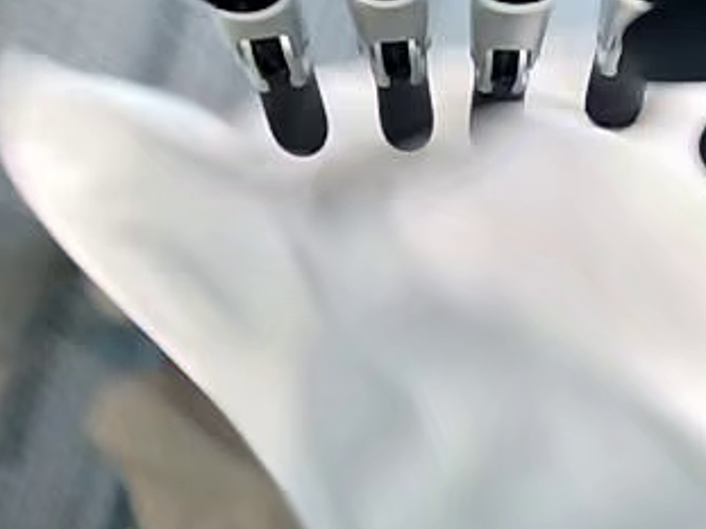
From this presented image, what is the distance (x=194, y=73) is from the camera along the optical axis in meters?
0.638

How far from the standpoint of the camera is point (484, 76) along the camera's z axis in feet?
0.530

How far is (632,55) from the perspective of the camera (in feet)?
0.229

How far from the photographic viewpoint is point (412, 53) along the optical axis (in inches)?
5.99

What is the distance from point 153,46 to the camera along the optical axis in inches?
24.45

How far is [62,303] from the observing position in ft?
2.041

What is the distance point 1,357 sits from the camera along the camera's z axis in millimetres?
604

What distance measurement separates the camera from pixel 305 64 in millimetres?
147

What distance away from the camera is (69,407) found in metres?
0.637
